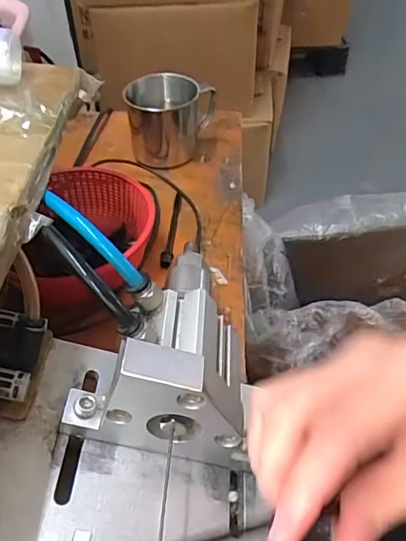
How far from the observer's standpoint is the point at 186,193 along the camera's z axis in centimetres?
47.3

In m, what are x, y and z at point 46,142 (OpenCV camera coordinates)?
(-0.088, -0.072, 0.273)

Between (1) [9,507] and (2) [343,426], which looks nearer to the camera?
(2) [343,426]

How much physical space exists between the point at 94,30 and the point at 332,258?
37.81 inches

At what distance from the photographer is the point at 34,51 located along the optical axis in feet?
4.862

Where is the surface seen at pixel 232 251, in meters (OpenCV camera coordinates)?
(0.025, -0.016, 0.415)

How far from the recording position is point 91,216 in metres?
0.447

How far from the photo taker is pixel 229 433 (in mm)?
238

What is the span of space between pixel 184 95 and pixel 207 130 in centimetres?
4.9

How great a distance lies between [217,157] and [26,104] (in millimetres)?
259

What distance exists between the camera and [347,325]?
2.294ft

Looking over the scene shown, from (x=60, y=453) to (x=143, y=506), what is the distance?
0.049 meters

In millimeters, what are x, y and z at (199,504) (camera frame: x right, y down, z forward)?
(-2, 120, 246)

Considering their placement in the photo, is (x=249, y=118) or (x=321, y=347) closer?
(x=321, y=347)

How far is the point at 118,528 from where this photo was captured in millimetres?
224

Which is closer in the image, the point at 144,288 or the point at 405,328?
the point at 144,288

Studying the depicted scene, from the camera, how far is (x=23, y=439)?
0.781 feet

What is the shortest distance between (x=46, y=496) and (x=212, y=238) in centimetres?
25.9

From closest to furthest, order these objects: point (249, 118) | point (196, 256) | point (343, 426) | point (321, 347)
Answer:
point (343, 426) → point (196, 256) → point (321, 347) → point (249, 118)

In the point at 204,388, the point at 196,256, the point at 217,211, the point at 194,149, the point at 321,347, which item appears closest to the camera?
the point at 204,388

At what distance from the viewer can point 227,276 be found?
15.54 inches

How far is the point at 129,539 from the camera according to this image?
223 millimetres

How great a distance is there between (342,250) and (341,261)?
0.022m
